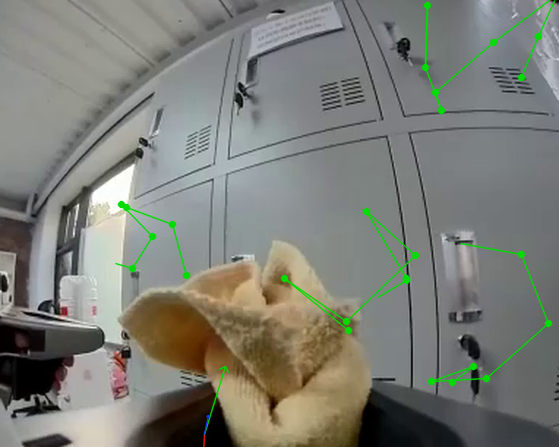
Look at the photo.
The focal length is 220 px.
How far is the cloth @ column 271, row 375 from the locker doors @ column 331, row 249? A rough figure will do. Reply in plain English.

Going straight from the cloth @ column 271, row 375 to the locker doors @ column 331, row 249 covers 231 mm.

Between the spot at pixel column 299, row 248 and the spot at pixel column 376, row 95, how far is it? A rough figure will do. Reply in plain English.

The distance separating the spot at pixel column 376, row 95 and the spot at pixel column 299, row 248 is roughly 268 mm.

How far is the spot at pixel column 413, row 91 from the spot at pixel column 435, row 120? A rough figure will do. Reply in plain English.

The 3D distance between the spot at pixel column 413, row 91 and the spot at pixel column 435, row 120 comes to 65 mm.

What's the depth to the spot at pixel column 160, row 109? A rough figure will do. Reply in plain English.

Seen from the camera, the spot at pixel column 160, row 109 lies at a depth of 575 mm.

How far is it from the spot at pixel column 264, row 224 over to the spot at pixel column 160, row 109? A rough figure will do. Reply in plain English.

The spot at pixel column 160, row 109 lies at a distance from the spot at pixel column 264, row 224 of about 516 mm.

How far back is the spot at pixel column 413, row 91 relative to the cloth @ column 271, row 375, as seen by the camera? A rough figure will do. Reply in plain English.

Relative to the camera, the spot at pixel column 413, row 91 is deeper than the cloth @ column 271, row 375 by 235 mm.

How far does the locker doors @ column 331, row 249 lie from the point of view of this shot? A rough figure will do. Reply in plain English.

The distance between the camera and the locker doors @ column 331, row 249 comes out to 276 mm.

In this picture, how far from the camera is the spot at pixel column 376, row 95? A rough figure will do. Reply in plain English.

The spot at pixel column 376, row 95 has a depth from the camera of 315 mm.

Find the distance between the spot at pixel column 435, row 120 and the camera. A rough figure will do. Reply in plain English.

From where the picture was taken, the spot at pixel column 435, row 120 is about 265 mm away.

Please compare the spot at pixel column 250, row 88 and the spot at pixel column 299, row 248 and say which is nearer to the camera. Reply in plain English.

Depth-wise, of the spot at pixel column 250, row 88 and the spot at pixel column 299, row 248, the nearer is the spot at pixel column 299, row 248.

